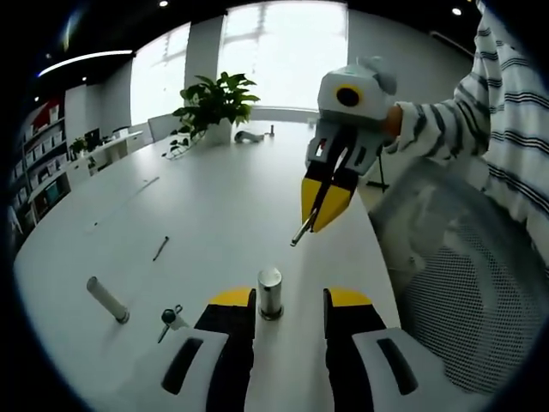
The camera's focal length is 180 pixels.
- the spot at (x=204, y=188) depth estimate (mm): 396
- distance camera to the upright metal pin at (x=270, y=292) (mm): 135
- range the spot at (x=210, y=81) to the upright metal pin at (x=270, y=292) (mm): 887
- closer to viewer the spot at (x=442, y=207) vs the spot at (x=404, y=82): spot at (x=442, y=207)
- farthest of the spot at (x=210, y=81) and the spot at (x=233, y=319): spot at (x=210, y=81)
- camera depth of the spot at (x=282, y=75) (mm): 1930
